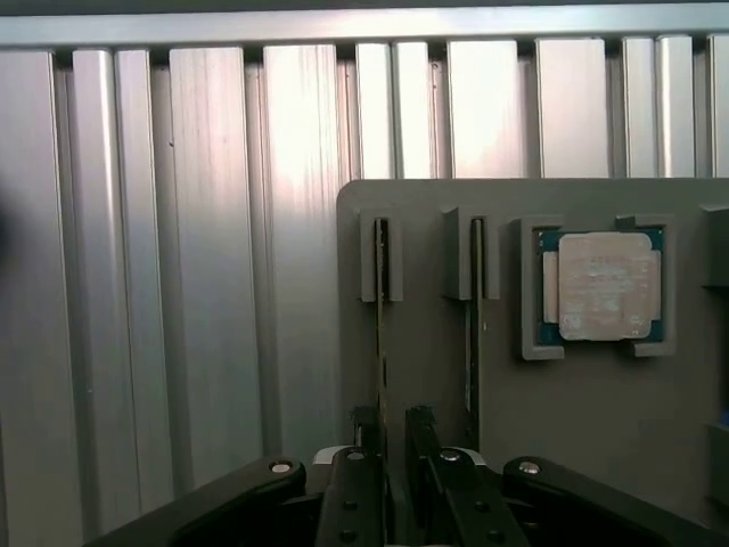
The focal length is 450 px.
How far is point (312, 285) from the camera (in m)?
0.194
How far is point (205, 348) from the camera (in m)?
0.194
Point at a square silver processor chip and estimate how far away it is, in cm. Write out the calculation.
Pixel: (608, 291)
Edges: (608, 233), (608, 340)
Size in the image = 340 − 233 = 107 px
Physical size ≈ 4.3 cm
Depth = focal length × physical size ÷ size in the image = 450 × 4.3 ÷ 107 = 18.1 cm
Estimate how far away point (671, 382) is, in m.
0.193
